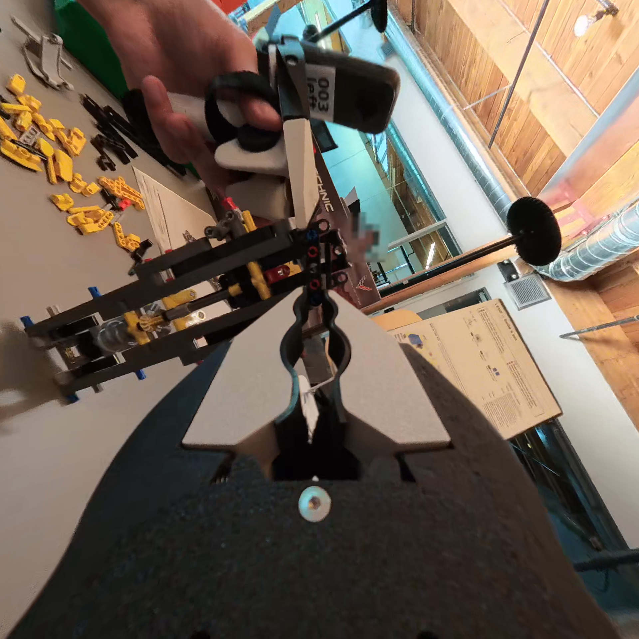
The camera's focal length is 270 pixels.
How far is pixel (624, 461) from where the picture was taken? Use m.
2.94 m

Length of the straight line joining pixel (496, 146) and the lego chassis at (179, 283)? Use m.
5.34 m

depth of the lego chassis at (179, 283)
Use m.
0.16 m

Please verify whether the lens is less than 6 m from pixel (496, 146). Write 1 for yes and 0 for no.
1

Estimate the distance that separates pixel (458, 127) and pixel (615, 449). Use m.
4.11 m

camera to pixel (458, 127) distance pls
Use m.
3.24 m

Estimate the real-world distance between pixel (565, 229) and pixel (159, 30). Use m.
3.30 m

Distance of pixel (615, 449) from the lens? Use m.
2.98 m

